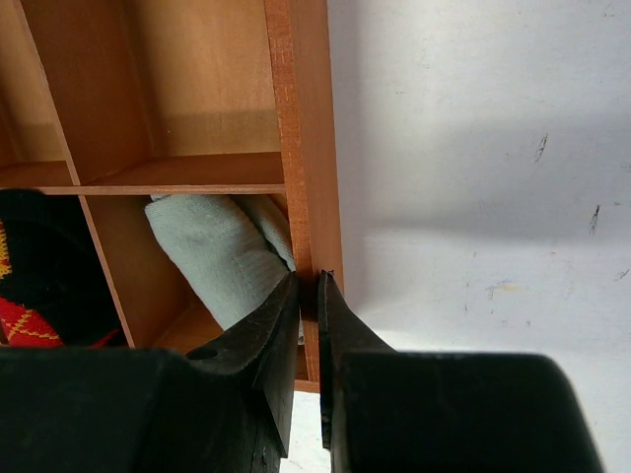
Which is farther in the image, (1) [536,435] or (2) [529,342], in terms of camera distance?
(2) [529,342]

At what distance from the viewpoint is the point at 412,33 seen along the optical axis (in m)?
0.138

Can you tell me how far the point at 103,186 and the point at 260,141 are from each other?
66 millimetres

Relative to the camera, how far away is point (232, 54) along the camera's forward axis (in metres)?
0.160

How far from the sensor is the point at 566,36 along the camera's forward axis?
128 mm

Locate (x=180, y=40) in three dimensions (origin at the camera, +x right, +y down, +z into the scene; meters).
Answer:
(-0.060, -0.082, 0.163)

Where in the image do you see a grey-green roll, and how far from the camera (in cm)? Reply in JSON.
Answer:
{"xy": [211, 245], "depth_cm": 15.8}

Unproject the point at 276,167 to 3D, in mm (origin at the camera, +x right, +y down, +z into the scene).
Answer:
(-18, -26, 151)

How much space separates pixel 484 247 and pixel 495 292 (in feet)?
0.075

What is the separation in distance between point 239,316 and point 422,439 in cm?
13.8

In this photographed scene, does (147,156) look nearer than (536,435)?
No

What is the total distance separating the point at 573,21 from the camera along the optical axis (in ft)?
0.414

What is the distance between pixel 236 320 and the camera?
0.160 metres

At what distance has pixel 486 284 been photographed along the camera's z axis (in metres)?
0.173

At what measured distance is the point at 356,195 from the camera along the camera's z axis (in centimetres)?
16.9

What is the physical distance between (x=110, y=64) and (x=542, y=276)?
8.02 inches

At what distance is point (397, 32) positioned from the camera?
139mm

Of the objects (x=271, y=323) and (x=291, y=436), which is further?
(x=291, y=436)
